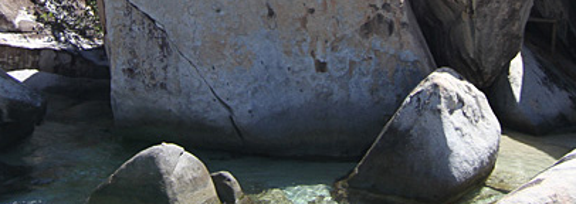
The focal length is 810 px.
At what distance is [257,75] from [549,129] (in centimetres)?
269

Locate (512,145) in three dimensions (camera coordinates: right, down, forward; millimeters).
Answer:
(1878, 364, 6841)

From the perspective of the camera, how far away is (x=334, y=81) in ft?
22.6

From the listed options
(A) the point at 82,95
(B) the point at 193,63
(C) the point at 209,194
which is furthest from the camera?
(A) the point at 82,95

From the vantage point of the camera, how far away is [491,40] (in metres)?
7.16

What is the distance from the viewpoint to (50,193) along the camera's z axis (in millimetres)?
5783

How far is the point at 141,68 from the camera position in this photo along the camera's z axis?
270 inches

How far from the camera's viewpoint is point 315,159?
6.72 meters

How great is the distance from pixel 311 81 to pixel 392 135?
4.24 ft

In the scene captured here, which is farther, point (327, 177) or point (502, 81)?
point (502, 81)

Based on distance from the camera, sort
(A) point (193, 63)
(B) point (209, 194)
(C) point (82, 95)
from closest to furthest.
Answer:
(B) point (209, 194)
(A) point (193, 63)
(C) point (82, 95)

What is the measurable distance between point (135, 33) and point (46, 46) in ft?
10.3

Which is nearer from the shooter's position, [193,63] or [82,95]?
[193,63]

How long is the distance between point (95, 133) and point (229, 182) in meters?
2.30

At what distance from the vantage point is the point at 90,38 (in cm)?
981

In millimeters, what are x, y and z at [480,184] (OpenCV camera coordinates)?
(1362, 590, 5788)

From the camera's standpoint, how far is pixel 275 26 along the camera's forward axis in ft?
22.5

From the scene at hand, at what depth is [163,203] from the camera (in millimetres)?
5030

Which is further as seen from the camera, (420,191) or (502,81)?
(502,81)

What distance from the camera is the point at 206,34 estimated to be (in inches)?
267

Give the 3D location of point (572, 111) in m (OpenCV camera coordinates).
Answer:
(2.62, 0.09, 7.57)

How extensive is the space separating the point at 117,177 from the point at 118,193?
0.11 meters

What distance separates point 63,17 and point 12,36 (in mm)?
653
